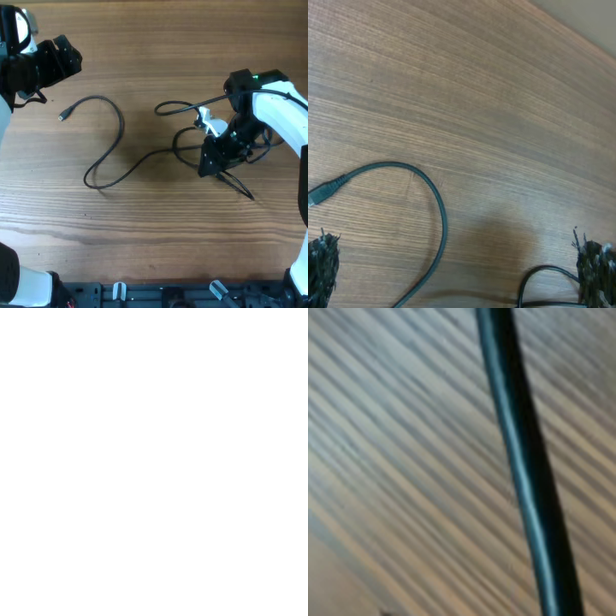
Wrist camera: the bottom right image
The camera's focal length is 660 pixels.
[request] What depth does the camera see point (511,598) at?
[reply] Its depth is about 19.1 centimeters.
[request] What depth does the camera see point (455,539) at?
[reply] Its depth is about 19.5 centimeters.
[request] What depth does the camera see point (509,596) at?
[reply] Its depth is about 19.1 centimeters.
